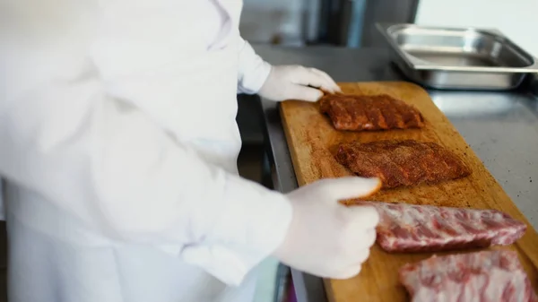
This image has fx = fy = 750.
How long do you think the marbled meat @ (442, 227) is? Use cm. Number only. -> 22.6
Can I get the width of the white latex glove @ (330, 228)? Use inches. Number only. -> 4.5
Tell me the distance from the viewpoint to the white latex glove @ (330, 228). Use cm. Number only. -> 87.1
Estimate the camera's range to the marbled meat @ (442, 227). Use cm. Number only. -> 100.2
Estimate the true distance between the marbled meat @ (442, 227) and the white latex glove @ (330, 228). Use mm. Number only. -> 207
